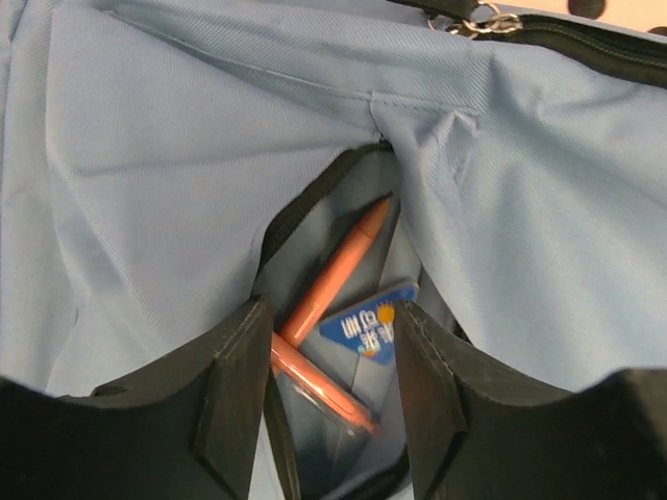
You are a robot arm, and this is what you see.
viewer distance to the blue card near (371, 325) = 20.6 cm
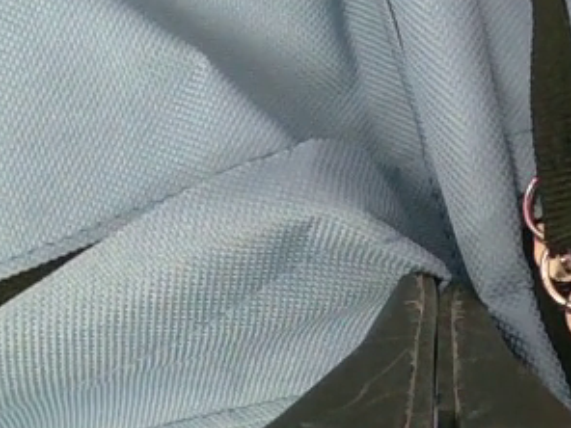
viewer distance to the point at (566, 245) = 11.4 cm
